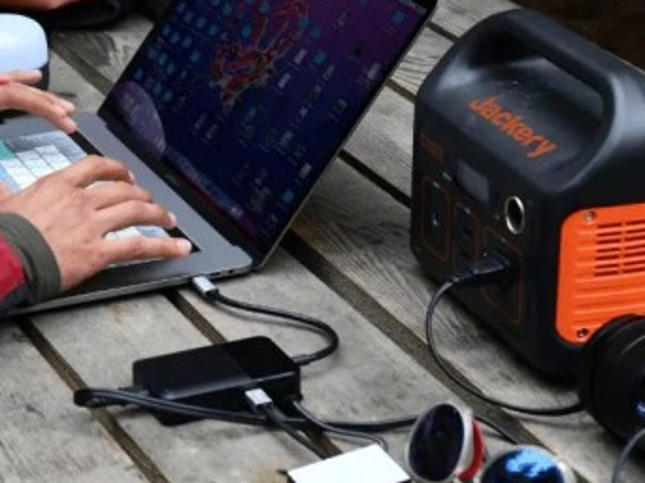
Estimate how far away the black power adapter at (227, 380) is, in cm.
170.8
